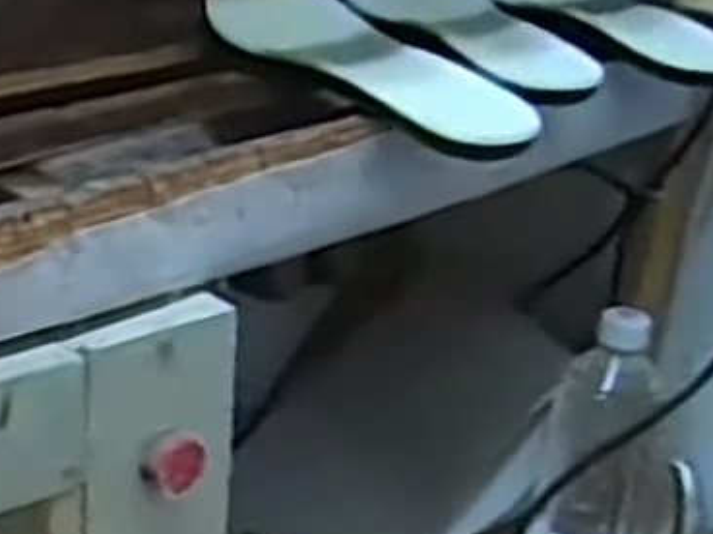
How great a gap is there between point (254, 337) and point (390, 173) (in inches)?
11.39

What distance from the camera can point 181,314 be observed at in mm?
617

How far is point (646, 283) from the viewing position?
3.302 feet

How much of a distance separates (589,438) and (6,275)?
0.485 metres

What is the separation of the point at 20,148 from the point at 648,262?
502 millimetres

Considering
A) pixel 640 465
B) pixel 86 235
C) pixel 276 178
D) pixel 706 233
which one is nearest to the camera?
pixel 86 235

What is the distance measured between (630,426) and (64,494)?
1.452ft

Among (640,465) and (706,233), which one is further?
(706,233)

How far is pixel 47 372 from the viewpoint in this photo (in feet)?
1.871

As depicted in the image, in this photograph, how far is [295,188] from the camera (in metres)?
0.679

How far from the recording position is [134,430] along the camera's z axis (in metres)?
0.606

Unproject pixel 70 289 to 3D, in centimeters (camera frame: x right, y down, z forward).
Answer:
(-12.1, 0.9, 58.8)

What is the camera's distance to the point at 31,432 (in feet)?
1.882

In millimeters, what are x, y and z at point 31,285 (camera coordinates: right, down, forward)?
(-135, 7, 575)

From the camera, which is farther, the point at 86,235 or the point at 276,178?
the point at 276,178

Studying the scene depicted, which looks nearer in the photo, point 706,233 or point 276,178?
point 276,178

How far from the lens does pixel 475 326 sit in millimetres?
1062

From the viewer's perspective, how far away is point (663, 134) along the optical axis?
949 millimetres

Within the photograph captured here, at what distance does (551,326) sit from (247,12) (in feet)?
1.161

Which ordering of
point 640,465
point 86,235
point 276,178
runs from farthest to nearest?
point 640,465, point 276,178, point 86,235

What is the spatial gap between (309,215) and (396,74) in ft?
0.297

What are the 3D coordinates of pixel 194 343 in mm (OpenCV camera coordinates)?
(-71, 34, 617)

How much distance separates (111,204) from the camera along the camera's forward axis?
0.599 metres
